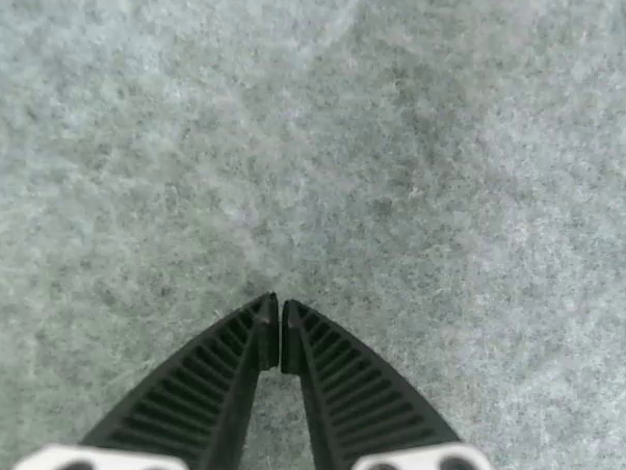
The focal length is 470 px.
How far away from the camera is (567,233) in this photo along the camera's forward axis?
0.513 ft

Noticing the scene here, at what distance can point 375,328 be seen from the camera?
13.9cm

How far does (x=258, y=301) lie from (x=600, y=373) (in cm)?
11.8

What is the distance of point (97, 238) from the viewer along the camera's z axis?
11.9 centimetres

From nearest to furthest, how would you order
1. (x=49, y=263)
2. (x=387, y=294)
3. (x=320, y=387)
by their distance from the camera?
(x=320, y=387), (x=49, y=263), (x=387, y=294)

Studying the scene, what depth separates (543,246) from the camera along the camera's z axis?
6.06 inches

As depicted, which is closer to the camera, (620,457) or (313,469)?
(313,469)

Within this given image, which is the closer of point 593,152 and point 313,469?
point 313,469

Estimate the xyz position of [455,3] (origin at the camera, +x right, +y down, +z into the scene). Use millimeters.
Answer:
(44, -71, 146)

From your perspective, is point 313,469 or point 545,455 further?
point 545,455

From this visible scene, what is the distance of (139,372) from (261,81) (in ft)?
0.28

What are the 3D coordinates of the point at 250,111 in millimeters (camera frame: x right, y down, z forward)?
(-17, -34, 129)

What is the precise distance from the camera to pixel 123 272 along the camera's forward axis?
12.1cm

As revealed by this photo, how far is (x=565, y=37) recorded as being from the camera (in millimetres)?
156

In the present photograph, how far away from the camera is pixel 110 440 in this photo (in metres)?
0.08

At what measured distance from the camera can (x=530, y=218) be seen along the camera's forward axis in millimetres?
153

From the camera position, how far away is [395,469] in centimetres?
7.1

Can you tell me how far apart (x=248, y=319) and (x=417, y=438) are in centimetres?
5.0

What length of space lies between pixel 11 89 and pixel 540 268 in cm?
15.9

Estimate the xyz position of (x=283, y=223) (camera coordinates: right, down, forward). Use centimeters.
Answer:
(-0.8, -0.3, 13.2)

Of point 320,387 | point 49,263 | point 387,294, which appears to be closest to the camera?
point 320,387

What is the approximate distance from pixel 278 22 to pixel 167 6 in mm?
30

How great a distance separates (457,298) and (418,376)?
0.03 m
